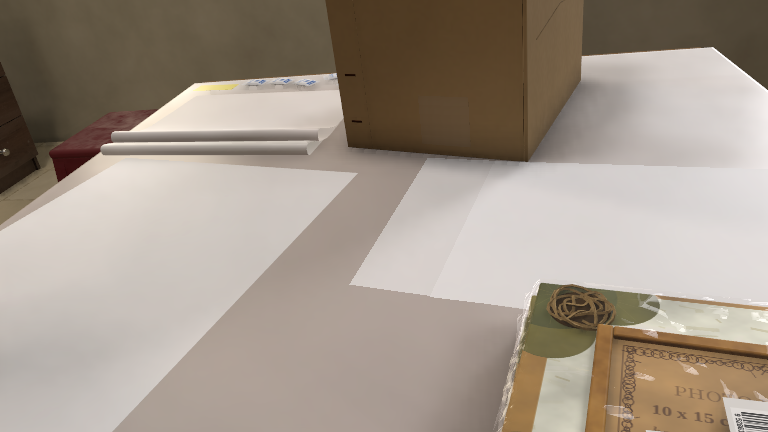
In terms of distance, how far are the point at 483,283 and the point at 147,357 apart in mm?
242

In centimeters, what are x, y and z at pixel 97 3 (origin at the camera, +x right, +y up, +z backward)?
(-130.8, 97.0, -285.8)

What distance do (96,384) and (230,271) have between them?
138mm

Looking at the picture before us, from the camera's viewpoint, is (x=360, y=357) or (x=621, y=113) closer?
(x=360, y=357)

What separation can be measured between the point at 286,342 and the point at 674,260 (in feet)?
0.94

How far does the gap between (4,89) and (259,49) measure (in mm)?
1110

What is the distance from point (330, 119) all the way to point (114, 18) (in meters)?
2.50

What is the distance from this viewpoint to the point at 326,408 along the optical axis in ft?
1.21

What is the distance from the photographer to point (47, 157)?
3072mm

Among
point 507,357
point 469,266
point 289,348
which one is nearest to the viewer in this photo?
point 507,357

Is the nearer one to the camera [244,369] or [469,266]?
[244,369]

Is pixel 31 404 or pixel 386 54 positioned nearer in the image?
pixel 31 404

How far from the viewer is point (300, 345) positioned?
42.3 cm

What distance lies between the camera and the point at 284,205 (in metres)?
0.61

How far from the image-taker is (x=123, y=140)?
79.3cm

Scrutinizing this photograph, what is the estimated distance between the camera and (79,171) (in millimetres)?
758

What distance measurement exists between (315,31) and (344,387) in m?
2.56

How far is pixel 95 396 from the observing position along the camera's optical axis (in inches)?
15.82

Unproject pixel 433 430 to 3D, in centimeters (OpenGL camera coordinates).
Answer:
(2.7, -11.8, -34.6)

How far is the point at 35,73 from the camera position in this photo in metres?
3.09

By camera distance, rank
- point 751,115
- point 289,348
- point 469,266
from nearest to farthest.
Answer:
point 289,348 < point 469,266 < point 751,115

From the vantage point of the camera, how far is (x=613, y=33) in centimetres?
255.7

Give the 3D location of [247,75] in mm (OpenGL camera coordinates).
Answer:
(-635, 653, -2911)
